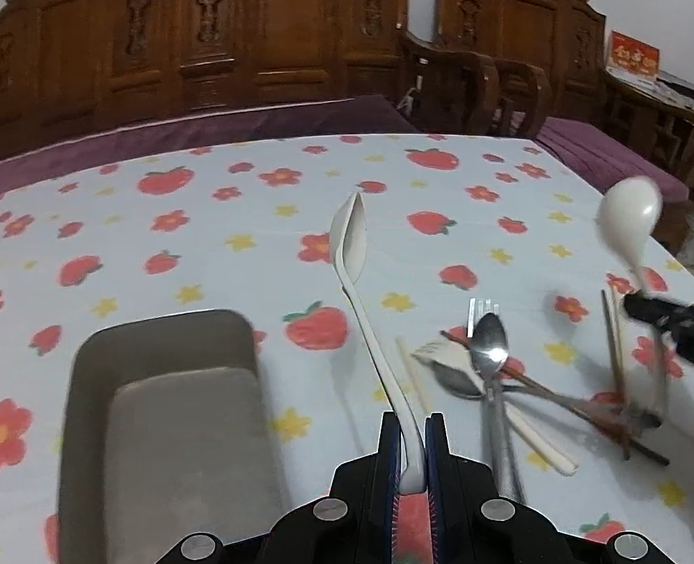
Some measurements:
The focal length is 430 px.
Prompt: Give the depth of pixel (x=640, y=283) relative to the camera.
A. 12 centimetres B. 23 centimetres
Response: B

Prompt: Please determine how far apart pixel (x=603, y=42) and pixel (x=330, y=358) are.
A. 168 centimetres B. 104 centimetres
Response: A

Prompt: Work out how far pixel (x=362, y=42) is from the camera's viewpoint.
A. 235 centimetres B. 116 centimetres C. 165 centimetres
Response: B

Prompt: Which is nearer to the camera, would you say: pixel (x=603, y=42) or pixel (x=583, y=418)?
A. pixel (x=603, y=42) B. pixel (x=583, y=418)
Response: B

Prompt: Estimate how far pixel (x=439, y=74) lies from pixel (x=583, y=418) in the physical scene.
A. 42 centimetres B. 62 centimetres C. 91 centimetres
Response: C

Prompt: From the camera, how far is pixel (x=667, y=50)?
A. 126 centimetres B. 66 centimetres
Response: A

